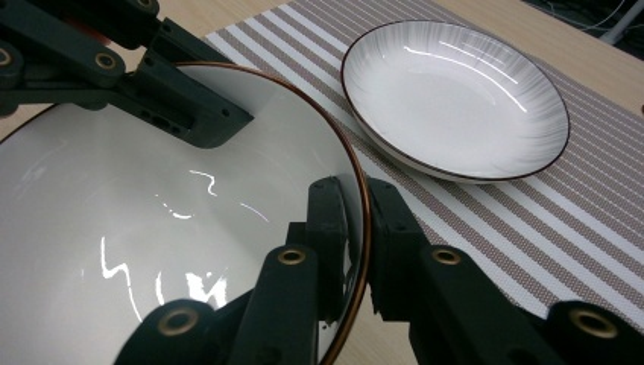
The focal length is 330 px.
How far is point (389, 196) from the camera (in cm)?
8.6
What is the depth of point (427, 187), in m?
0.24
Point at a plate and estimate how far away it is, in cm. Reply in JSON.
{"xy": [456, 98], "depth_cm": 29.2}
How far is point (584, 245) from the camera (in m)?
0.23
